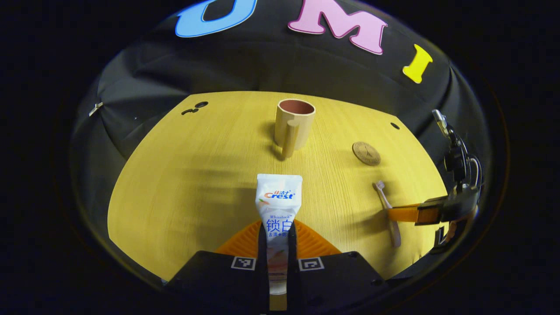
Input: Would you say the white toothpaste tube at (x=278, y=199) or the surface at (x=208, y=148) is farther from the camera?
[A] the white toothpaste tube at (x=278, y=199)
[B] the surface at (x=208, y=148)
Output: B
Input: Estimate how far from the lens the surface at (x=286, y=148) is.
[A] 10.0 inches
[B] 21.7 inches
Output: A
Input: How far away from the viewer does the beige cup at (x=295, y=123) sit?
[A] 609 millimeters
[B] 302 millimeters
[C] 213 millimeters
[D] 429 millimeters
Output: C
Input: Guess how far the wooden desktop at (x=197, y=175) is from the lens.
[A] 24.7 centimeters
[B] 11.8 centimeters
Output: A
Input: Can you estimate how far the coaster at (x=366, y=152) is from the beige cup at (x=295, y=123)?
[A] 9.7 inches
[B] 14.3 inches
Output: A
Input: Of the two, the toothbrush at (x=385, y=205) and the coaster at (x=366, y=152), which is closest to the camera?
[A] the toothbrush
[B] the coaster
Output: A
